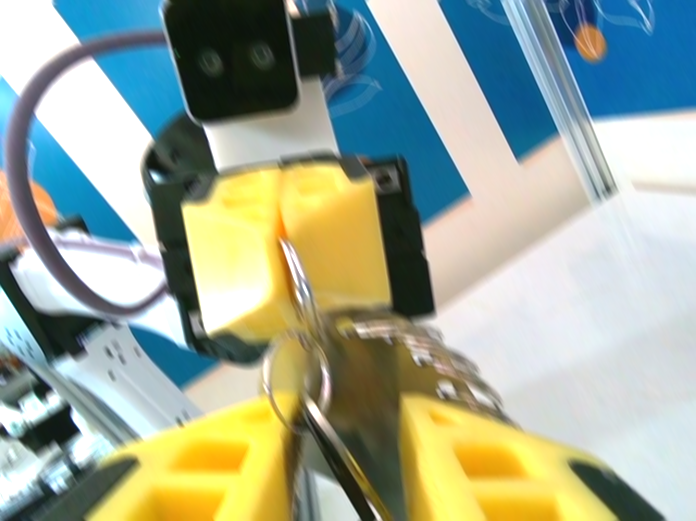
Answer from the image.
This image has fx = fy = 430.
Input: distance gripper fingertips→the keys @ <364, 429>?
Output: Estimated at 0.5 cm.
